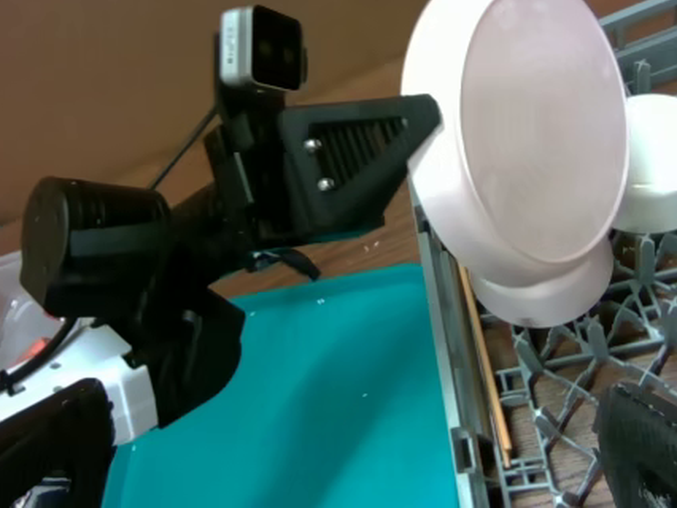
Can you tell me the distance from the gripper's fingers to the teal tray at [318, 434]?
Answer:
0.447 m
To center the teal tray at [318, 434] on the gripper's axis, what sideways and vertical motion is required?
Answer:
left 0.037 m, down 0.329 m
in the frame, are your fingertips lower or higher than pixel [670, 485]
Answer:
higher
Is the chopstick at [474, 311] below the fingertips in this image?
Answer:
no
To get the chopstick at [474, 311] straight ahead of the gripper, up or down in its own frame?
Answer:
down
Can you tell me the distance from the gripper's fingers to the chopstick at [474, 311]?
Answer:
0.391 m
